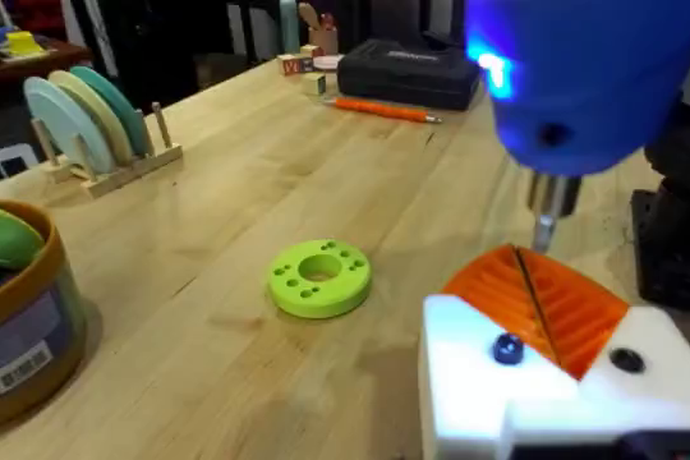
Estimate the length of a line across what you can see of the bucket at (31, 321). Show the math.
Physical span ~ 12.9 cm
Edge pixels: (42, 210), (42, 403)
Span in pixels = 403 - 210 = 193 px
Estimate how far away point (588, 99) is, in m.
0.083
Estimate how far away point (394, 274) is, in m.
0.432
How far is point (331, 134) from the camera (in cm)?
67.5
